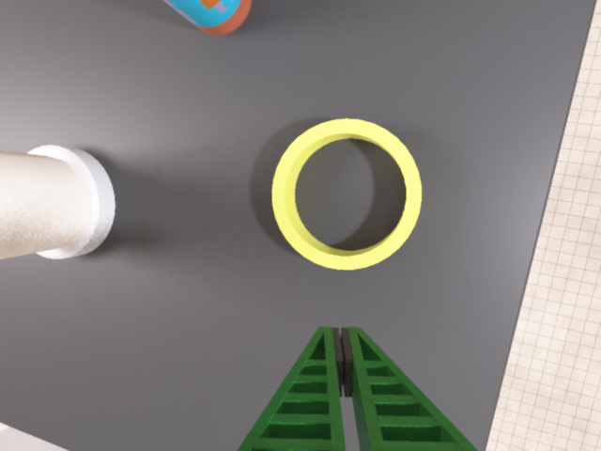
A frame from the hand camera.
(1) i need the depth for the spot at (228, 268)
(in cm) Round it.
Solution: 29 cm.
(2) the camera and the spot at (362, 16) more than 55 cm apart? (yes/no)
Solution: No.
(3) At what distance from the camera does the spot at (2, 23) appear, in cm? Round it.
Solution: 33 cm.
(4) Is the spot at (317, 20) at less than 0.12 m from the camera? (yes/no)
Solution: No.
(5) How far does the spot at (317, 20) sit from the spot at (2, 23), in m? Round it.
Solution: 0.27 m.
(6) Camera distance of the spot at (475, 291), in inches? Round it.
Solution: 10 in.
